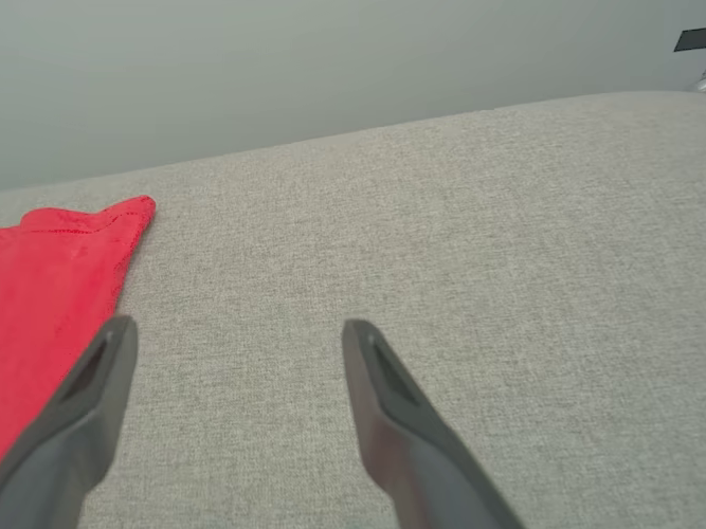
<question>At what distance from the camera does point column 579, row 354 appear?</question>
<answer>239 mm</answer>
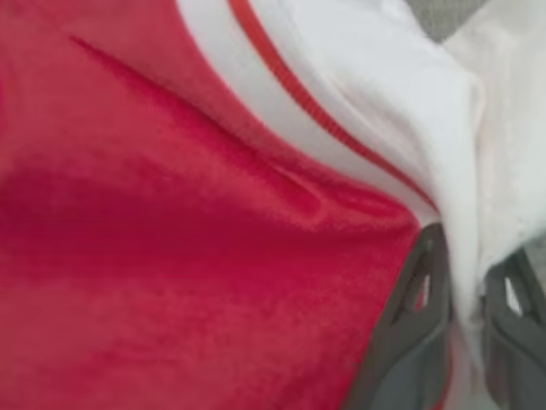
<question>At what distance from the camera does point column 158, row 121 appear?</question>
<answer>132 mm</answer>
